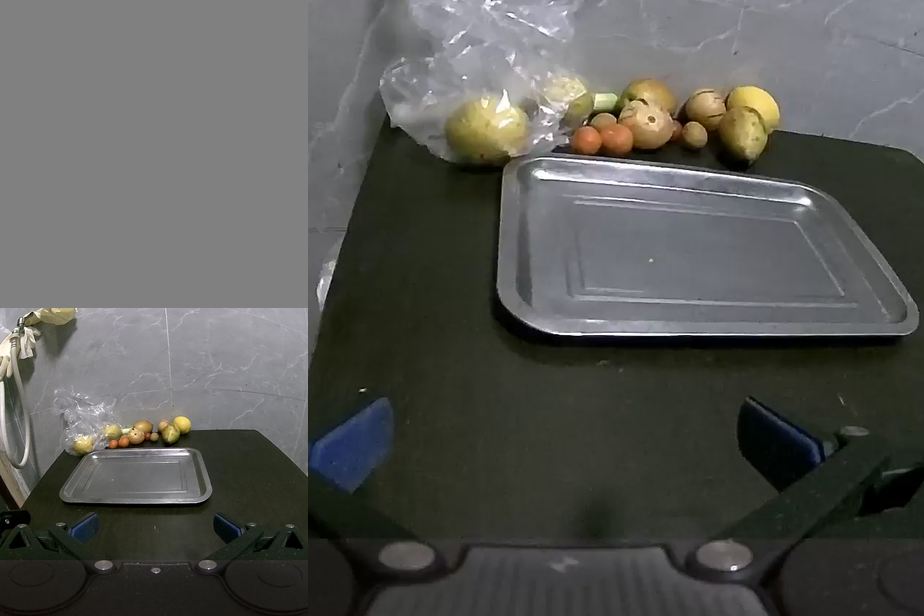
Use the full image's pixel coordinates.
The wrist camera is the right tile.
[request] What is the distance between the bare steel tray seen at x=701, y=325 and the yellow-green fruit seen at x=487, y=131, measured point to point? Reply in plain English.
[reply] The estimated distance from the yellow-green fruit seen at x=487, y=131 to the bare steel tray seen at x=701, y=325 is 23.0 cm.
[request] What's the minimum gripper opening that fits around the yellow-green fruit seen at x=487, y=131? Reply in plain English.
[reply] Edge to edge, the yellow-green fruit seen at x=487, y=131 spans 7.0 cm.
